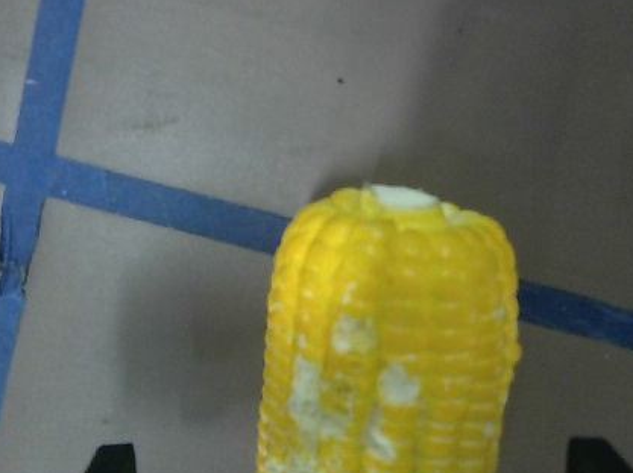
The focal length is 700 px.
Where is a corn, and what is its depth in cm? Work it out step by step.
Location: (393, 350)
Endpoints: (264, 372), (508, 390)
Size in pixels = √((508 − 264)² + (390 − 372)²) = 245 px
Real size ≈ 4.9 cm
Distance from the camera = focal length × real size / size in pixels = 700 × 4.9 / 245 = 14.0 cm
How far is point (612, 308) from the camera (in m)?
0.171
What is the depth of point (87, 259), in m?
0.170
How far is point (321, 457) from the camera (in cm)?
13.6
